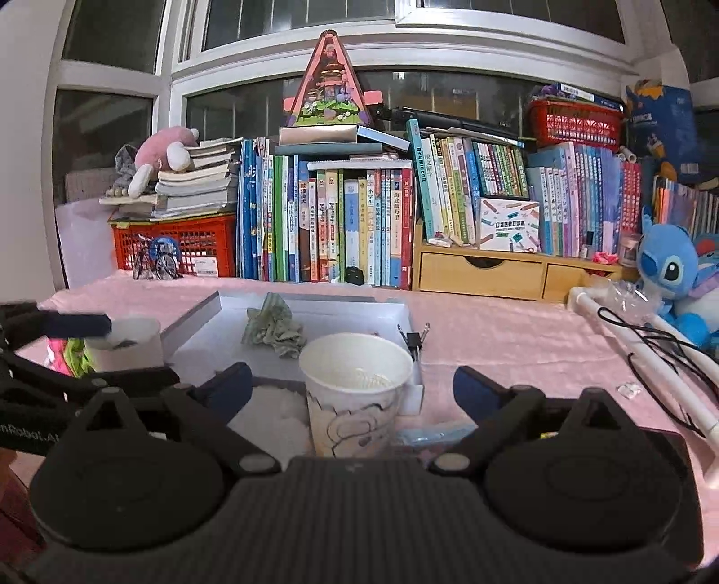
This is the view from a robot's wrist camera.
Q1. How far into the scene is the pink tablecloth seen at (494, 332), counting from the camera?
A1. about 44.5 cm

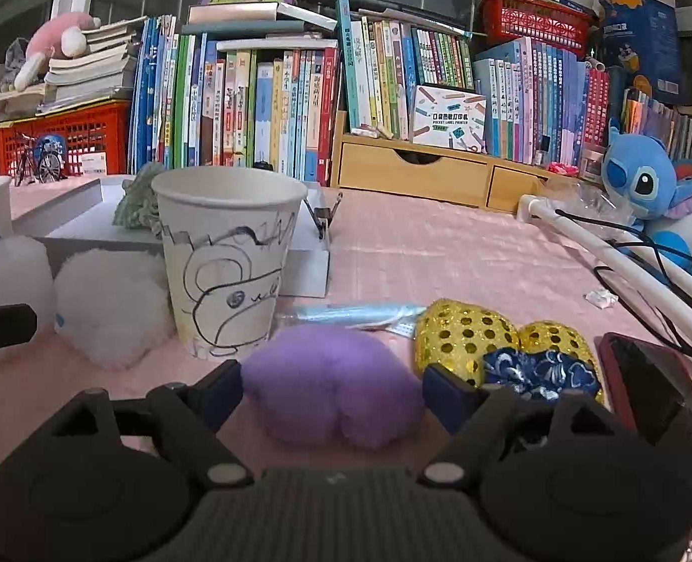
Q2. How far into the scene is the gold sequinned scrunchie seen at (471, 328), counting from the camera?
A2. about 17.7 cm

